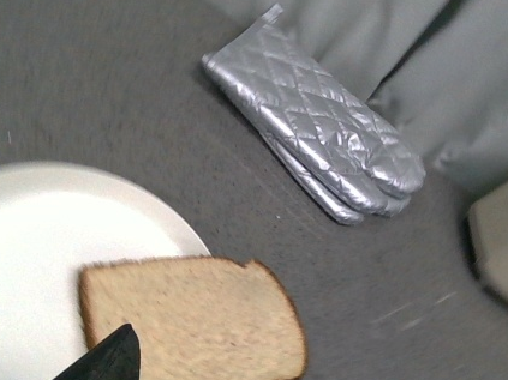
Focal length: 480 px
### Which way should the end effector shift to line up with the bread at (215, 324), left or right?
left

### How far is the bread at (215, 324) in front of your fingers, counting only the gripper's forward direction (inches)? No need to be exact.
6

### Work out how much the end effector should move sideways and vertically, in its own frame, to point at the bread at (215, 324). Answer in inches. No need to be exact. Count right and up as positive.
-2, -5

